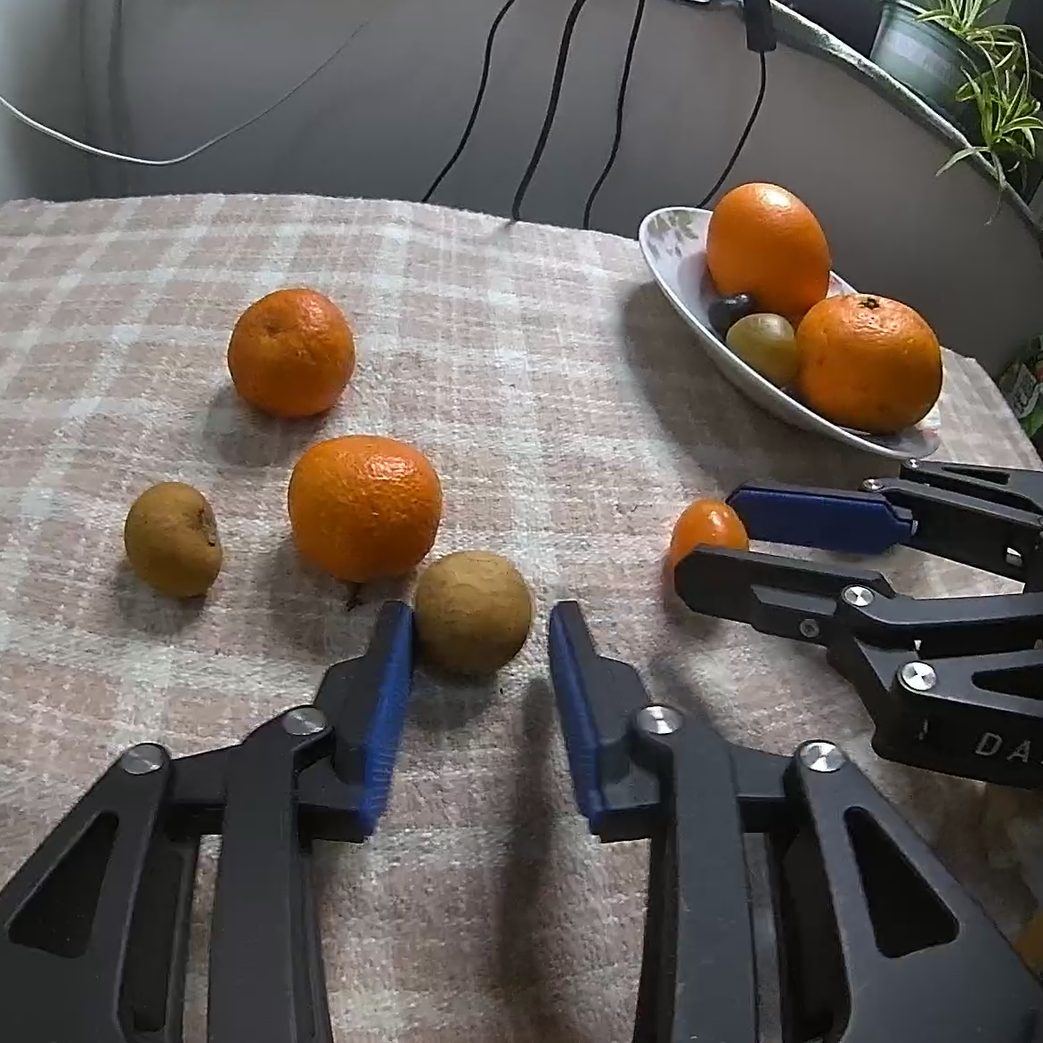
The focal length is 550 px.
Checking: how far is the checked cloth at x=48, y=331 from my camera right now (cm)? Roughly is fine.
about 16 cm

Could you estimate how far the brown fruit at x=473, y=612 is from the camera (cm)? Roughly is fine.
about 11 cm

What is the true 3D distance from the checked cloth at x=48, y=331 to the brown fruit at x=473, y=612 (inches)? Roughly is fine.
about 8 in

